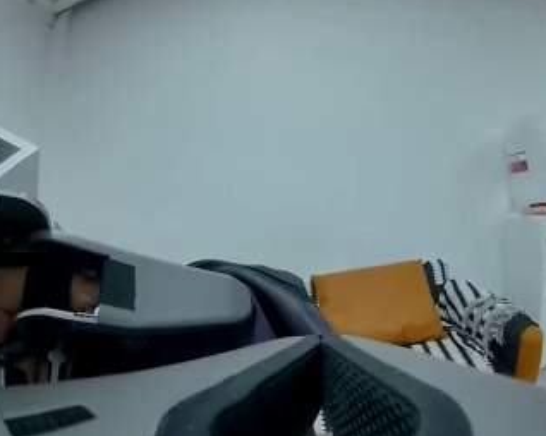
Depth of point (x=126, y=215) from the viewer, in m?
I'd say 1.49 meters.
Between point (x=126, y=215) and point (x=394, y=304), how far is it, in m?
It's about 1.52 meters.
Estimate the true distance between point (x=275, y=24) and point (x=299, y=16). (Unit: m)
0.15 meters
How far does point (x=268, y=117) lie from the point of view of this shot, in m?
1.31 meters, roughly.
